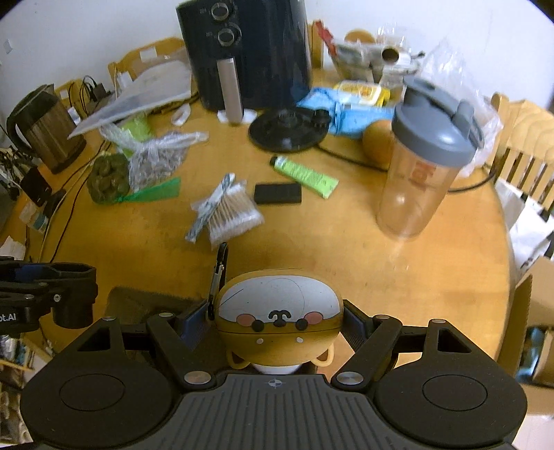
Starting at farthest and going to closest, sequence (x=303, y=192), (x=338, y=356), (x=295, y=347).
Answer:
1. (x=303, y=192)
2. (x=338, y=356)
3. (x=295, y=347)

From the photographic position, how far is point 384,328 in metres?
0.081

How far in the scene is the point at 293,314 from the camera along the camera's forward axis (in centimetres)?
10.3

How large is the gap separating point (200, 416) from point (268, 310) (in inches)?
2.68

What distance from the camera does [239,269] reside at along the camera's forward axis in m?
0.241

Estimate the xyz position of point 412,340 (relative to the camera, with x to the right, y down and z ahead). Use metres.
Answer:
(0.063, 0.046, 0.076)

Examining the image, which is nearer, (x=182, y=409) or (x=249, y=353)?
(x=182, y=409)

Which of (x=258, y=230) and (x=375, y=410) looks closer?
(x=375, y=410)

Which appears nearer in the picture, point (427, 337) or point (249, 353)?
point (427, 337)

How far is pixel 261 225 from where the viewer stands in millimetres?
258

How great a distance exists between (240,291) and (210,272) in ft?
0.484

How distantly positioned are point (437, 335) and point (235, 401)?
0.084m

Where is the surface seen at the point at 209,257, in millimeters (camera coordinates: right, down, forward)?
(-80, 20, 250)

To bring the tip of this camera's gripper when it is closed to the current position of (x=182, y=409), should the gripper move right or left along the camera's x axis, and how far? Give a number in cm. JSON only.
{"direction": "left", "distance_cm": 2.5}

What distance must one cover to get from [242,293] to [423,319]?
0.769 ft

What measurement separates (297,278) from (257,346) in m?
0.042

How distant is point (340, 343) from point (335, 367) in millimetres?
27

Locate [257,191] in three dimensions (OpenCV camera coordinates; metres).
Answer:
(-0.023, -0.063, 0.267)

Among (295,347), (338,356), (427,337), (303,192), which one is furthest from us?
(303,192)

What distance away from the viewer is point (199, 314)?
10.9cm

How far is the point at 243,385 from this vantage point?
0.171 ft

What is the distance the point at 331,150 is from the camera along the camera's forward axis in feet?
0.933

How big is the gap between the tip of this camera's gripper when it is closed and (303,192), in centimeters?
17.2

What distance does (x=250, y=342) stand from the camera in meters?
0.103

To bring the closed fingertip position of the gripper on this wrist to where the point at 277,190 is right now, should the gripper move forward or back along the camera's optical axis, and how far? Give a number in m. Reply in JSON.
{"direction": "forward", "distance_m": 0.136}

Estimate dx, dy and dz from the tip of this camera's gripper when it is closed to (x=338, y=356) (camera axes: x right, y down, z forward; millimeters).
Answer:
(64, 84, 63)

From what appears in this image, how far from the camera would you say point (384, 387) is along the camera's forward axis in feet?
0.152
